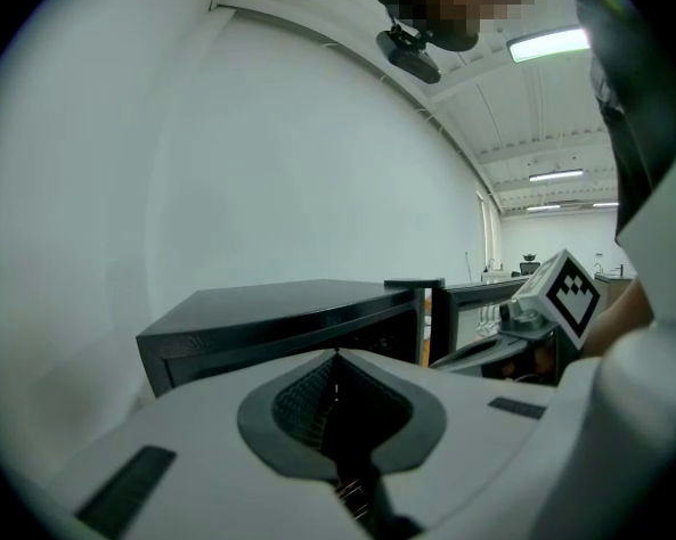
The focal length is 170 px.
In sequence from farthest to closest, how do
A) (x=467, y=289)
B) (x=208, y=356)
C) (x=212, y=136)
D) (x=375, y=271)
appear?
(x=375, y=271), (x=212, y=136), (x=467, y=289), (x=208, y=356)

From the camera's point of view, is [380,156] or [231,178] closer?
[231,178]

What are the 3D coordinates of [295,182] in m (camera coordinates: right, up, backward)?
(-0.184, 0.381, -0.690)

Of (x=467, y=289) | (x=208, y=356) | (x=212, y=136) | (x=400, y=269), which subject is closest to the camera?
(x=208, y=356)

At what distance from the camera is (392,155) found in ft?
3.53

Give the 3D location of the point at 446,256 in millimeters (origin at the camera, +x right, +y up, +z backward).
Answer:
(1069, 127, -1534)

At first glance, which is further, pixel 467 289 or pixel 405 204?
pixel 405 204

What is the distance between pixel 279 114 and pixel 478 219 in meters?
3.18

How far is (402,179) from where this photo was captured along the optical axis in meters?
1.13

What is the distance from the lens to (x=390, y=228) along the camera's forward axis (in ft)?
3.41

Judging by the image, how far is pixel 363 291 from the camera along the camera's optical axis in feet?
0.88

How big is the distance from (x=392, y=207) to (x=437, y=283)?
93.1 cm

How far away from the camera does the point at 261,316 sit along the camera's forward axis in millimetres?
147

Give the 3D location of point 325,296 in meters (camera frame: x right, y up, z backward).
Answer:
(-0.017, -0.037, -0.235)

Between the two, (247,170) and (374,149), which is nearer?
(247,170)

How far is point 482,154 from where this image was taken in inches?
85.42

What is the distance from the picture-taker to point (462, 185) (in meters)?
1.99

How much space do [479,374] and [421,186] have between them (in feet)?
5.05

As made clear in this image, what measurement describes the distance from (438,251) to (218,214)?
1615 mm

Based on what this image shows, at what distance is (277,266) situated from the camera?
65.6 cm

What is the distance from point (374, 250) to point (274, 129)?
797 millimetres

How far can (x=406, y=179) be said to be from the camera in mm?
1162

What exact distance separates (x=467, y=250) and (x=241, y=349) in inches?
102.44
